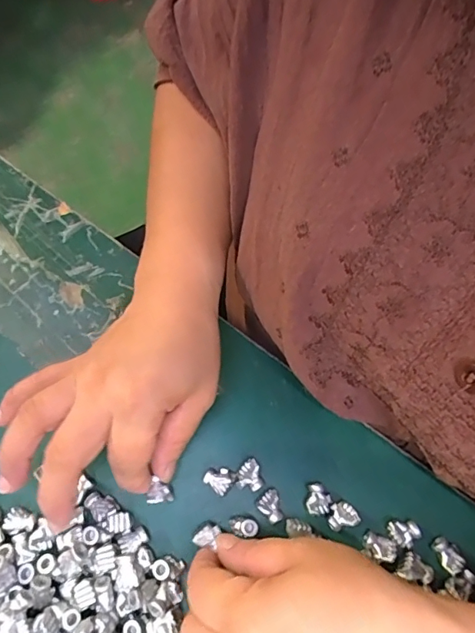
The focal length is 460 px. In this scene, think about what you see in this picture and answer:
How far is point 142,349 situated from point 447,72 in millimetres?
177

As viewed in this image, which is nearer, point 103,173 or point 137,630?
point 137,630

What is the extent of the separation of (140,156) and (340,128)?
1176 mm

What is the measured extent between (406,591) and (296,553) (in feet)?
0.163

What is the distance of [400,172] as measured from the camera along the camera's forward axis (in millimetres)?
175

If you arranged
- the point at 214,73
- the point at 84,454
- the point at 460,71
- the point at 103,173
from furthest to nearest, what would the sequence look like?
the point at 103,173
the point at 214,73
the point at 84,454
the point at 460,71

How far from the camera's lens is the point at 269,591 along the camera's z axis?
196 mm

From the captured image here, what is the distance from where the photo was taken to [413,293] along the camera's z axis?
0.612ft

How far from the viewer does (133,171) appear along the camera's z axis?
1.247 metres

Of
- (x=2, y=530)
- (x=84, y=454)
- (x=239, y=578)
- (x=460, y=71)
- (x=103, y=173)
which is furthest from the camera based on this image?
(x=103, y=173)

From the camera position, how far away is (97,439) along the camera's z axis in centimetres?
23.2

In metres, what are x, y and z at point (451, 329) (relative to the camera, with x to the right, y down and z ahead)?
(0.086, 0.005, 0.184)

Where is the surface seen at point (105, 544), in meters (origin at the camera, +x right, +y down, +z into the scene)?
(-0.073, 0.127, 0.253)

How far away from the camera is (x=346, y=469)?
0.279 metres

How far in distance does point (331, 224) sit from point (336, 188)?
15 millimetres

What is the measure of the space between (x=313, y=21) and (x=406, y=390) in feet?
0.526

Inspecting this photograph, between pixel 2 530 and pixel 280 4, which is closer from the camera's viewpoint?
pixel 280 4

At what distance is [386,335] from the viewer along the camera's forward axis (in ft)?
0.653

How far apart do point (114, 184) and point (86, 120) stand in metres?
0.276

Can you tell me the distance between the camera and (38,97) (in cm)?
131.3

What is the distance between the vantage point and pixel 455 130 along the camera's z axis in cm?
16.4

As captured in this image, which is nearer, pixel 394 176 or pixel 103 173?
pixel 394 176

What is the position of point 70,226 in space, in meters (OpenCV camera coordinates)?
(-0.120, -0.065, 0.326)
